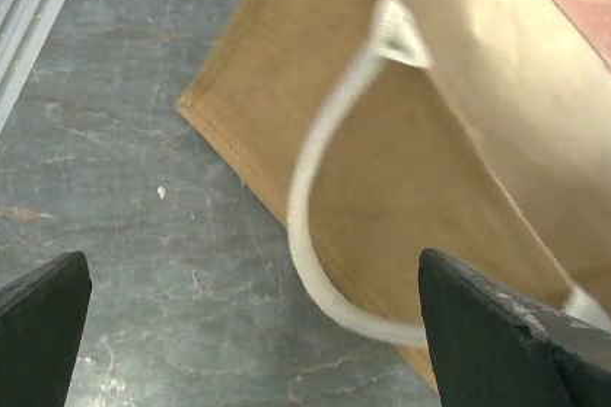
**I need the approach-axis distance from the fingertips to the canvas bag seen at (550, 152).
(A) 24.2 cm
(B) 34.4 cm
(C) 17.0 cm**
(C)

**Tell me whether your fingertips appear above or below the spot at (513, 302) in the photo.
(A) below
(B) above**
(B)

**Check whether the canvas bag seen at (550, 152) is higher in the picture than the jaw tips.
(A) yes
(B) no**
(A)

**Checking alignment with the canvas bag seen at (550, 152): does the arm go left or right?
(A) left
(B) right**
(B)

